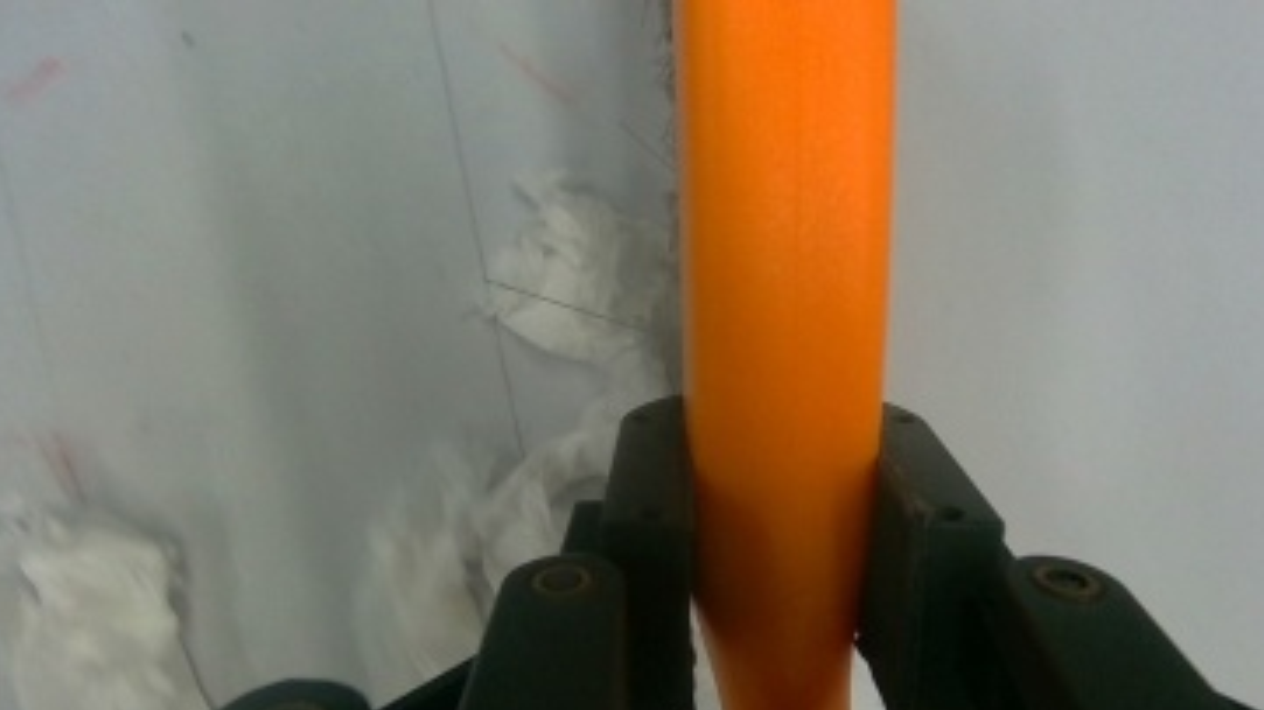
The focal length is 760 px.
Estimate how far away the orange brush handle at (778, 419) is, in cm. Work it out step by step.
Physical size ≈ 2.2 cm
Edges: (688, 419), (880, 419)
Size in the image = 880 - 688 = 192 px
Depth = focal length · physical size / size in the image = 760 · 2.2 / 192 = 8.7 cm
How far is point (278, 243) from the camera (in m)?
0.157
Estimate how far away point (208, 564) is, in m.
0.158
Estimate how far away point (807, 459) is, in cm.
8.6
